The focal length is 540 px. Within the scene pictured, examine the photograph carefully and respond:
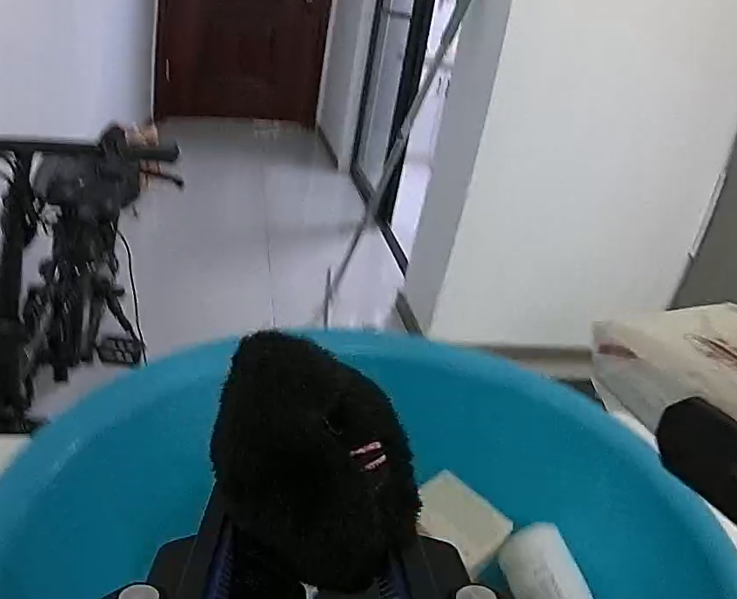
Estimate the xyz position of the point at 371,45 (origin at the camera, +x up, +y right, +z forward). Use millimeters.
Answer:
(1422, 45, 2763)

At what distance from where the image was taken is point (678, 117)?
54.72 inches

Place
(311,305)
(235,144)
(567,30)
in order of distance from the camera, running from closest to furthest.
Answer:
(567,30) → (311,305) → (235,144)

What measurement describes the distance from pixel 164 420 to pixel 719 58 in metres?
1.808

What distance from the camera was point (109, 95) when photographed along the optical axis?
2271 millimetres

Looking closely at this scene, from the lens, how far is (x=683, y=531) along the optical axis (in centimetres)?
22.5

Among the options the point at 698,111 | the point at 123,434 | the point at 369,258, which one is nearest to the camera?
the point at 123,434

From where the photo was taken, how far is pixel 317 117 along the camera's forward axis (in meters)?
3.866

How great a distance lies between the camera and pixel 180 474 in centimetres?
24.0

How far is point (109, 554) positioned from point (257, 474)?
6.61 inches

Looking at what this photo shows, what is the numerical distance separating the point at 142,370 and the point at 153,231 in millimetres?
2131

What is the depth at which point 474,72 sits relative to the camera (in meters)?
1.374

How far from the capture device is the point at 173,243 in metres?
2.120

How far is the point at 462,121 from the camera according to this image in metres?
1.460

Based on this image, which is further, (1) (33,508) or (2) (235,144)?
(2) (235,144)

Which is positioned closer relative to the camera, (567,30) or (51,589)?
(51,589)

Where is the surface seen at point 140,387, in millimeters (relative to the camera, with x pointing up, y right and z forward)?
(-41, -107, 234)

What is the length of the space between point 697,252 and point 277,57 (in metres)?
3.039

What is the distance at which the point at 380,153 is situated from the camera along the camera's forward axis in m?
2.675

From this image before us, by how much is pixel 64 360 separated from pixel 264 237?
4.251 ft

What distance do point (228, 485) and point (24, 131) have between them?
5.438 feet

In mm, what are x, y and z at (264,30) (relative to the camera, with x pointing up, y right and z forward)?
(1931, -678, 3414)
